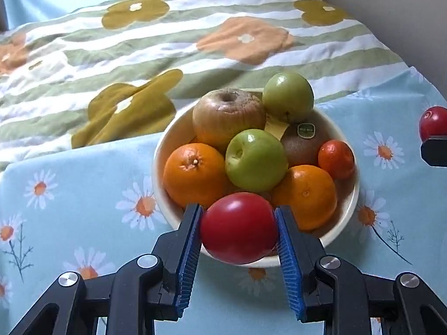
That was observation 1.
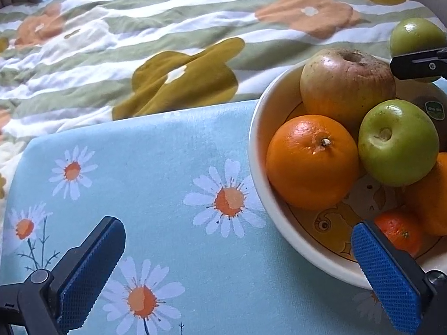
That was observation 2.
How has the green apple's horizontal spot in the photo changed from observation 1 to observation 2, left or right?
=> Right
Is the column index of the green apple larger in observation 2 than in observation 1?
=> Yes
